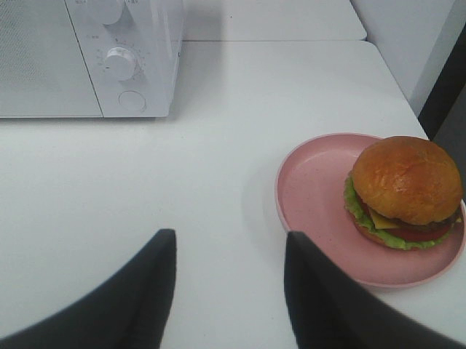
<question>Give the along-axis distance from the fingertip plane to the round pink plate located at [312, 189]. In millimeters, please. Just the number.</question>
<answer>289</answer>
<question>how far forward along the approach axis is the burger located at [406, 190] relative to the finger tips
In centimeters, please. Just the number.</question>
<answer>19.8</answer>
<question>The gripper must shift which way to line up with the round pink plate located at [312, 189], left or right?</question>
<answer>right</answer>
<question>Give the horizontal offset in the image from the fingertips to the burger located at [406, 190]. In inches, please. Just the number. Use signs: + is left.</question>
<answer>-6.4</answer>
